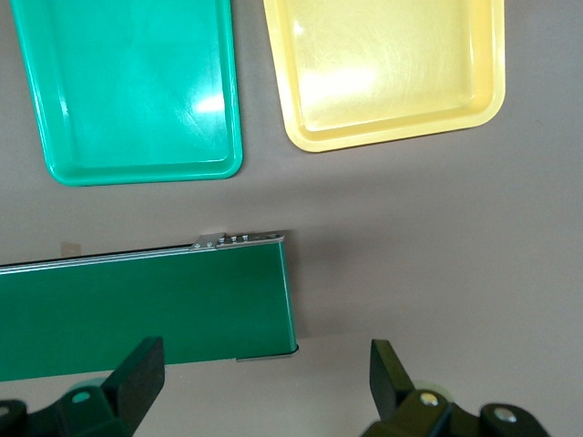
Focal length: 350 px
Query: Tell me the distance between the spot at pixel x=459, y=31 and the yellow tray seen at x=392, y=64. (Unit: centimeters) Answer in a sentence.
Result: The direct distance between the spot at pixel x=459, y=31 and the yellow tray seen at x=392, y=64 works out to 8.8 centimeters.
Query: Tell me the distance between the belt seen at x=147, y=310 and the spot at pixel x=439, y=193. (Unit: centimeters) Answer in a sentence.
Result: The direct distance between the belt seen at x=147, y=310 and the spot at pixel x=439, y=193 works out to 41.2 centimeters.
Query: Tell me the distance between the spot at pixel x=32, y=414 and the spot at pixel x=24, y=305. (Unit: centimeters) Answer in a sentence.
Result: The direct distance between the spot at pixel x=32, y=414 and the spot at pixel x=24, y=305 works out to 43.3 centimeters.
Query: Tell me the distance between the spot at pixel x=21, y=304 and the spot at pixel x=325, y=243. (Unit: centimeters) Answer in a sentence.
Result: The direct distance between the spot at pixel x=21, y=304 and the spot at pixel x=325, y=243 works out to 40.1 centimeters.
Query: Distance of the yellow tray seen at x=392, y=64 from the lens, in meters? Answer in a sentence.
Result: In this image, the depth of the yellow tray seen at x=392, y=64 is roughly 0.435 meters.
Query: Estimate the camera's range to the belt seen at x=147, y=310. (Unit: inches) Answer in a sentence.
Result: Looking through the camera, the belt seen at x=147, y=310 is about 17.5 inches away.
